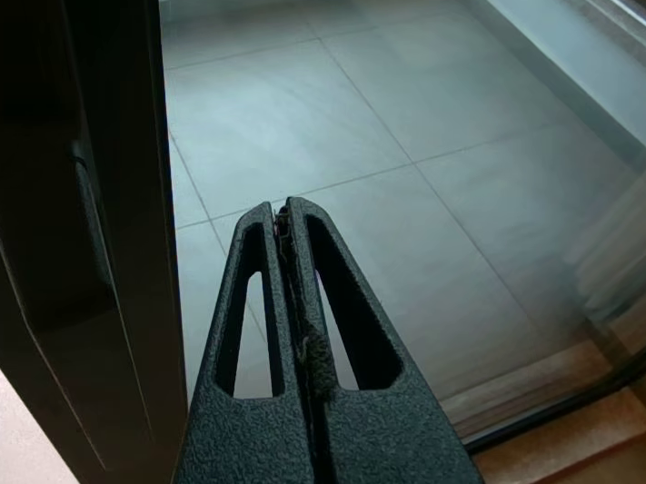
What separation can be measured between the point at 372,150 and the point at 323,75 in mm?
341

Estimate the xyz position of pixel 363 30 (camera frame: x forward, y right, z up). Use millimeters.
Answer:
(2102, 137, 749)

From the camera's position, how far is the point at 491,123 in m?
1.763

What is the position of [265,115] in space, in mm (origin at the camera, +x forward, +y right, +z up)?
(1889, -190, 409)

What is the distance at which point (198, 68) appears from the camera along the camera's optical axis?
196.2cm

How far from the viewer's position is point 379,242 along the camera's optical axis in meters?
1.682

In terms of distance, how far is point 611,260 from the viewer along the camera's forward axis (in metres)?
1.595

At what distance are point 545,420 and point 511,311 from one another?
0.306m

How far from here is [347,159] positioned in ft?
6.006

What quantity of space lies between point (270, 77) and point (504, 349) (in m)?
1.110

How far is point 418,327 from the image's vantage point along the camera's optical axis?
5.133 ft

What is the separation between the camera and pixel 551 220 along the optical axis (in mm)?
1843

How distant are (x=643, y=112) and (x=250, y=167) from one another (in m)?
1.335

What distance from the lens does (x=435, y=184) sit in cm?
179.8

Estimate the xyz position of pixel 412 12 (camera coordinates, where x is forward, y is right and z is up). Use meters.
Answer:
(1.939, 0.283, 0.743)

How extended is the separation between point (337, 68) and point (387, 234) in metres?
0.657

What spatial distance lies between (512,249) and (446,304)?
0.950 ft

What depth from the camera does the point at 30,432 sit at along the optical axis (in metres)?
1.222
